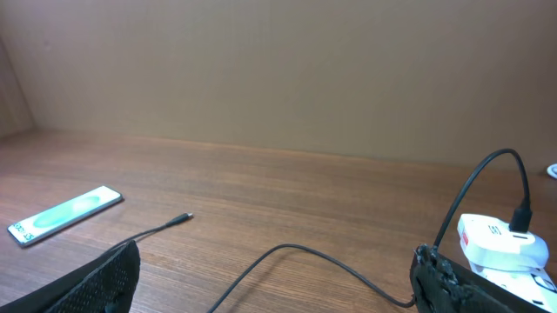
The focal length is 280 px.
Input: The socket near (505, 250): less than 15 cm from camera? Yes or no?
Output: No
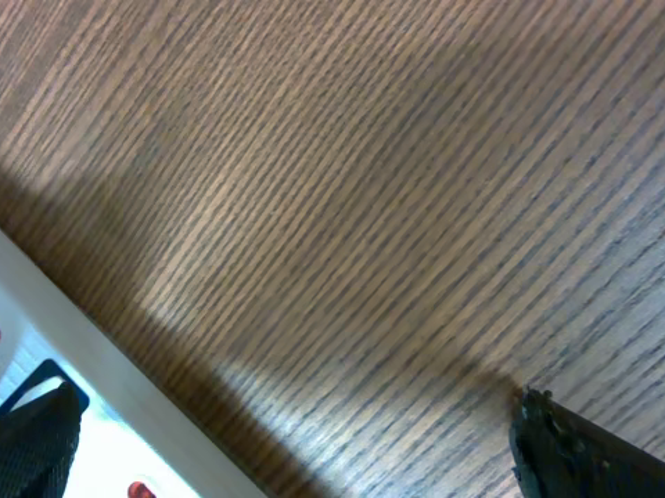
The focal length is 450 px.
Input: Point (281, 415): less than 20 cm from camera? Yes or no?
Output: Yes
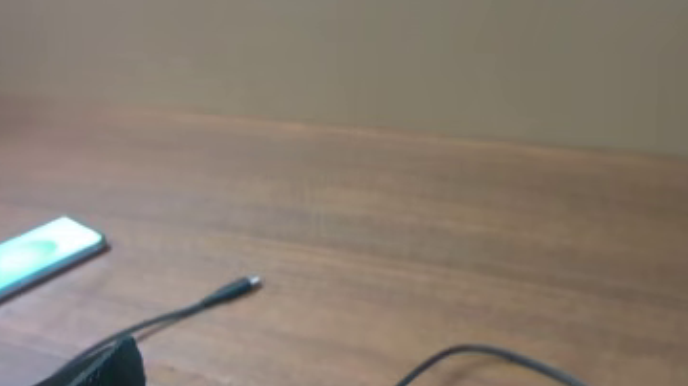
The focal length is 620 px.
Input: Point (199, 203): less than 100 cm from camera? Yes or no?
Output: Yes
